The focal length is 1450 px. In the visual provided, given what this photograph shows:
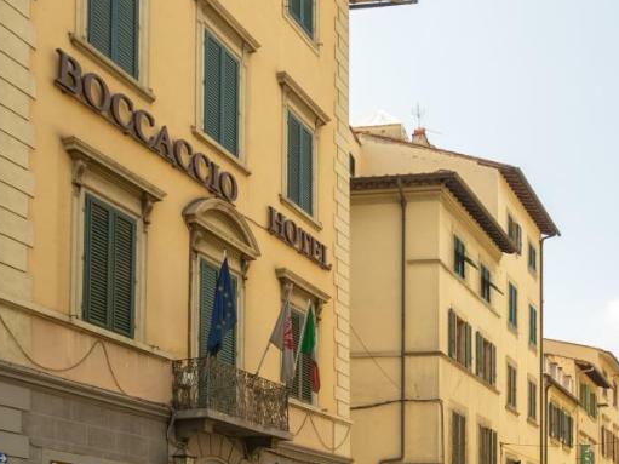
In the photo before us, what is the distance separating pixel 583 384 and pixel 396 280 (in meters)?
32.6

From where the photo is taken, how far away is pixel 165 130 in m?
22.7

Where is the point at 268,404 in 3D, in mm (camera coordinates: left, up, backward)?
(714, -2980, -24971)

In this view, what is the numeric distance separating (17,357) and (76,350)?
1577 millimetres

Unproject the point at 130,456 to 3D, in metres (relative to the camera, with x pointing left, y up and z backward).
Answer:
(2.62, -3.28, -21.10)

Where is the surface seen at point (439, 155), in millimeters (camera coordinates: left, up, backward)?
(-4517, 2645, -50494)

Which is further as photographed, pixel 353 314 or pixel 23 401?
pixel 353 314

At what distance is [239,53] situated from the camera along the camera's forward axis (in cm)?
2609

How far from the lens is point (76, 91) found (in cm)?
1995

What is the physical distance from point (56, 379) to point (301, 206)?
10.6 metres

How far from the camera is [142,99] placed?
22.1 meters

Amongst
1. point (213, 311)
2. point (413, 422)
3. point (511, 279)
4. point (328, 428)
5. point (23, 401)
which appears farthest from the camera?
point (511, 279)

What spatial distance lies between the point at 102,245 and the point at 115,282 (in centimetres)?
63

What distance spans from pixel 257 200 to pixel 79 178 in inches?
270

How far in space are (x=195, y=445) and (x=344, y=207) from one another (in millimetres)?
9565

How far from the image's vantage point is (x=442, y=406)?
4265cm

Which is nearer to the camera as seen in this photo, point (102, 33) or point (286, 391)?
point (102, 33)

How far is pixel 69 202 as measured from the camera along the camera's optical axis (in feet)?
64.8

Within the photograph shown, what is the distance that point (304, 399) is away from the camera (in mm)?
28419

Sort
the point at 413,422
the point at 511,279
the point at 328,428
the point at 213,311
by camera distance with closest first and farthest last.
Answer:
the point at 213,311, the point at 328,428, the point at 413,422, the point at 511,279

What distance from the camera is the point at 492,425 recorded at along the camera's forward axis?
165ft

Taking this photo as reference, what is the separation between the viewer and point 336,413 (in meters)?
30.2

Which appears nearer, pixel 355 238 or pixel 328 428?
pixel 328 428
